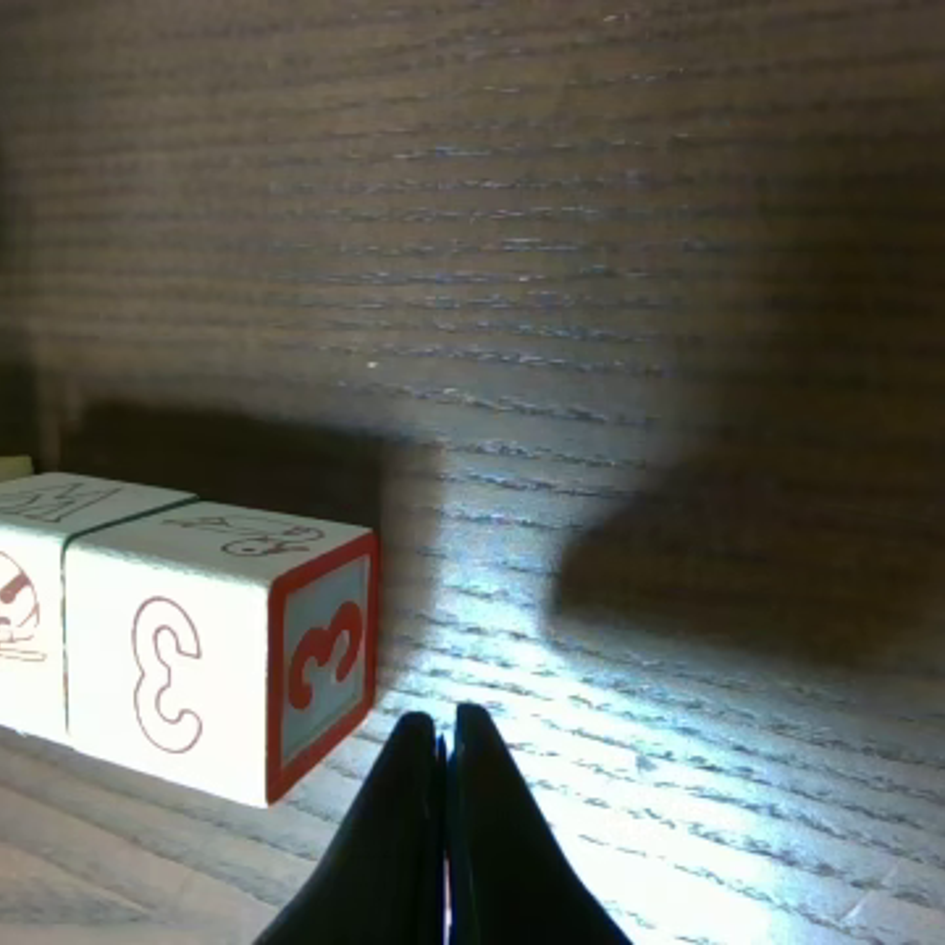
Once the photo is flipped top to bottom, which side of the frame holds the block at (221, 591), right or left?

left

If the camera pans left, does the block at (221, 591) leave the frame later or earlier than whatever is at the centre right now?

later

